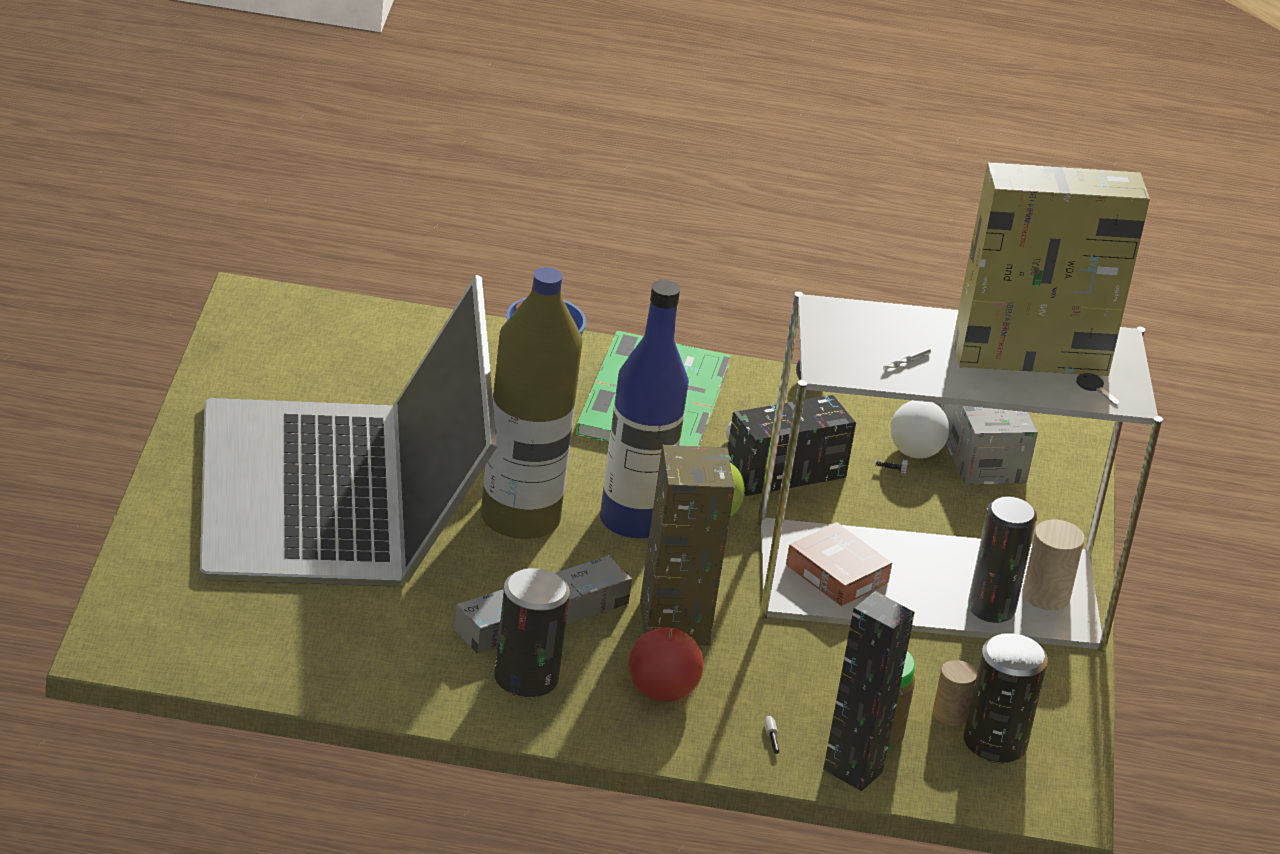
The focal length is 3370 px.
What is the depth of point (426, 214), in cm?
542.8
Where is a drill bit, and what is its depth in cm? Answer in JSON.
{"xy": [908, 359], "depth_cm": 345.4}
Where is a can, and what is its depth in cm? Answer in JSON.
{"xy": [1002, 559], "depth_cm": 354.7}
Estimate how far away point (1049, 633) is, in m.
3.60
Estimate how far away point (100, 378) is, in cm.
495.5
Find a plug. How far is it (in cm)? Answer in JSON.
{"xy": [772, 733], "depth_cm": 340.8}
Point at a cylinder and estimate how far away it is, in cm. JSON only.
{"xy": [1053, 564], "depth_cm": 359.4}
